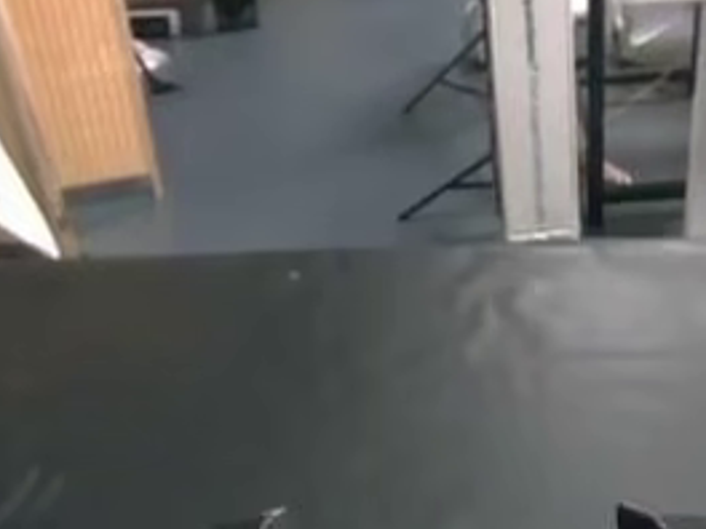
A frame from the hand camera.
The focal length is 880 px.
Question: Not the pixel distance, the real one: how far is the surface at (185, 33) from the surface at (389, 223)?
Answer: 2.837 metres.

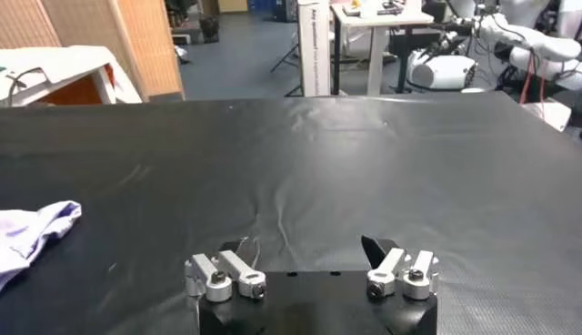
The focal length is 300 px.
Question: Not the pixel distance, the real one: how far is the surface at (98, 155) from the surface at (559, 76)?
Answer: 2.027 metres.

